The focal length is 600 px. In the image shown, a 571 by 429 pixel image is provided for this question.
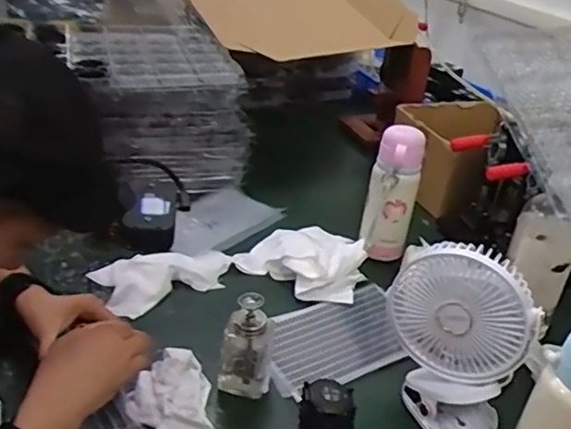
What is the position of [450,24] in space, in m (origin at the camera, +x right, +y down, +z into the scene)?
(0.489, -0.563, 1.767)

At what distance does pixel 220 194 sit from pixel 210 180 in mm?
78

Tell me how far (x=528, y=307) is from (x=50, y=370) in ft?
1.528

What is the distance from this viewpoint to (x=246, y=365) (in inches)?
27.00

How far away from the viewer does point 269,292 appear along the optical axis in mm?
849

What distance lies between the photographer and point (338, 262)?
2.853 feet

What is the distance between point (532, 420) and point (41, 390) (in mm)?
482

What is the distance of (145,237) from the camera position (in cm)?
54.1

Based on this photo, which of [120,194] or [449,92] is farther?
[449,92]

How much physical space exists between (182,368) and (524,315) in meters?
0.368

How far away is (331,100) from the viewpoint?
65.26 inches

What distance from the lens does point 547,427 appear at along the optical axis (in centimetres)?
59.5

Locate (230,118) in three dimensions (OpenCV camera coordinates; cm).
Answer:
(-10.2, -17.7, 110.5)

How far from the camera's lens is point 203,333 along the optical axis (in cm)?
76.1

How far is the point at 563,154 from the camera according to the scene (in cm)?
71.1

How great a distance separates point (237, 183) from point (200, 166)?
3.12 inches

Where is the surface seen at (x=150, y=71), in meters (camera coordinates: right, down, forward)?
(-0.230, -0.242, 1.010)

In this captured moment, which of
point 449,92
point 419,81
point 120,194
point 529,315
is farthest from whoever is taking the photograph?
point 449,92

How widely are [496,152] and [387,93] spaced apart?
0.514 meters

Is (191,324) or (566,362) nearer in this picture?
(566,362)

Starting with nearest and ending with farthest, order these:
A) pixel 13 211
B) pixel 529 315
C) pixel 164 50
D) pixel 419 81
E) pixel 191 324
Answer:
1. pixel 13 211
2. pixel 529 315
3. pixel 191 324
4. pixel 164 50
5. pixel 419 81

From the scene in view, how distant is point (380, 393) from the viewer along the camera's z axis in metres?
0.714
